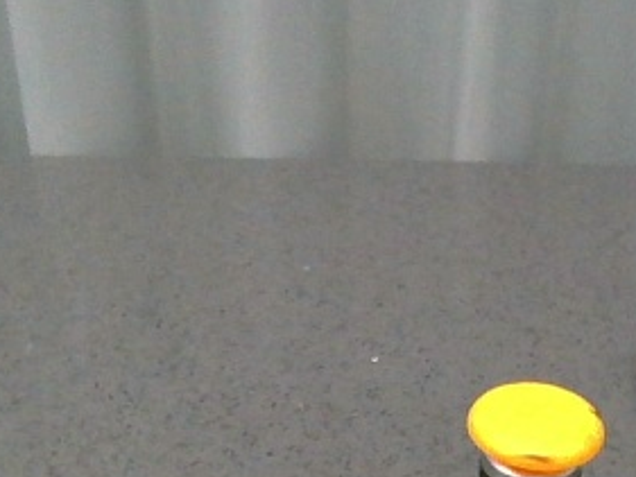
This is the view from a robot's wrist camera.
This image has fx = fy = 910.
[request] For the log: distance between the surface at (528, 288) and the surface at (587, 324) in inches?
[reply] 1.8
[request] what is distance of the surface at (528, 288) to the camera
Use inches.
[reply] 19.3
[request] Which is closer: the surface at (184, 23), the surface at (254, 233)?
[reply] surface at (254, 233)
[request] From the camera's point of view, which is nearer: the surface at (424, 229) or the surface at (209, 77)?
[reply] surface at (424, 229)
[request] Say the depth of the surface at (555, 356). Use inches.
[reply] 16.7
